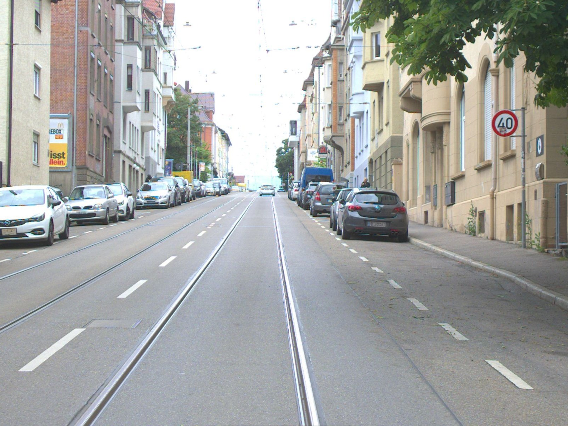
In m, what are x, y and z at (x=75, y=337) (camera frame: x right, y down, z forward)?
(-2.08, 1.23, 12.12)

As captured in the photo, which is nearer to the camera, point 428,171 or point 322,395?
point 322,395

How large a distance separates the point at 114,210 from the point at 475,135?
43.2 ft

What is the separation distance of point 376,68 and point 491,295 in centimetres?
4199

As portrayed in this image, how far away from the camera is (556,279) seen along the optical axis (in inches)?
740

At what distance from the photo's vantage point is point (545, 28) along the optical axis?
1350 centimetres

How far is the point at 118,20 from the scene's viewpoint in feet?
234

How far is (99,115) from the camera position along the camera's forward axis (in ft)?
211

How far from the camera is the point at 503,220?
29414mm

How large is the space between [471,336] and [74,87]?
5287 cm

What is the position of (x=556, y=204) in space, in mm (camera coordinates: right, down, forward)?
(5446, -172, 24339)

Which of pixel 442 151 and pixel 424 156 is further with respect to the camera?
pixel 424 156

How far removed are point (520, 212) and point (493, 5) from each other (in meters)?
14.7

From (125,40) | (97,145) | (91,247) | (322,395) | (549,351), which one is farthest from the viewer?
(125,40)

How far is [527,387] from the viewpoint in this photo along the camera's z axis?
31.7 ft

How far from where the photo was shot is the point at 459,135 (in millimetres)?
37381

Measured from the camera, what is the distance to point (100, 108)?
6455 centimetres

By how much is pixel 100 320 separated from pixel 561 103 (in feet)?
33.5

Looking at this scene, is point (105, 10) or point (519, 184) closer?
point (519, 184)

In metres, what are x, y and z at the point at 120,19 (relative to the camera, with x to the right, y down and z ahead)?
(-9.69, -11.38, 71.85)

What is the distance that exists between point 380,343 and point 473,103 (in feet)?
82.8

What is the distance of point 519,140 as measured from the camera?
28876 millimetres

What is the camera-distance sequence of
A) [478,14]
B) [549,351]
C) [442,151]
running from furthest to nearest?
1. [442,151]
2. [478,14]
3. [549,351]
